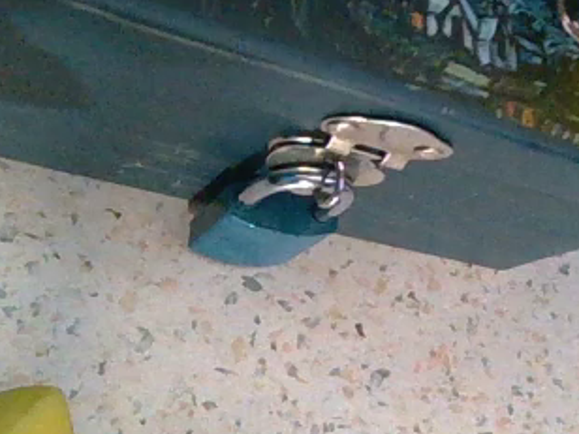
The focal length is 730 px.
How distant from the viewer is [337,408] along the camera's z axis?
171mm

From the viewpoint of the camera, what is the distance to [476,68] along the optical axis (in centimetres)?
11.3

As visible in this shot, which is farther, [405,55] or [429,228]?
[429,228]

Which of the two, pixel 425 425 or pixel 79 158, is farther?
pixel 425 425

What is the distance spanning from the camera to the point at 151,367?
15.6 centimetres

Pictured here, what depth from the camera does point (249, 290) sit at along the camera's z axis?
0.169 metres

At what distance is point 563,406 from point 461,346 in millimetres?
36

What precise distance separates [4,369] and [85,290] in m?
0.021

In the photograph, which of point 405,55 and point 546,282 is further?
point 546,282

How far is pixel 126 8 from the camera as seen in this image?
0.091 meters

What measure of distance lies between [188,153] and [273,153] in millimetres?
21

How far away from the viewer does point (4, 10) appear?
0.092 m

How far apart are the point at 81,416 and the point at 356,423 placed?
6.1cm

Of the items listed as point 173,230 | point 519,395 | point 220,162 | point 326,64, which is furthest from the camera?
point 519,395

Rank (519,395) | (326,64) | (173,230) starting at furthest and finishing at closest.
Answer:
1. (519,395)
2. (173,230)
3. (326,64)

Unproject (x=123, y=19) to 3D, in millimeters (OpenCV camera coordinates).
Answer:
(-21, -25, 92)

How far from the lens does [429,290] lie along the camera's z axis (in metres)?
0.189

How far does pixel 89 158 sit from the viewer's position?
0.147 m

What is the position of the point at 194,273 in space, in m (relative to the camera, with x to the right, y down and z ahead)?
(-0.021, 0.012, 0.165)

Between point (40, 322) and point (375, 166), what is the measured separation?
7.5cm

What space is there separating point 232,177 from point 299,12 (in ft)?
0.154

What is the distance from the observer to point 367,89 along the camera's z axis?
10.4 cm

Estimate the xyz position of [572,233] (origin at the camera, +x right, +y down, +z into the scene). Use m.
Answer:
(0.062, 0.004, 0.157)
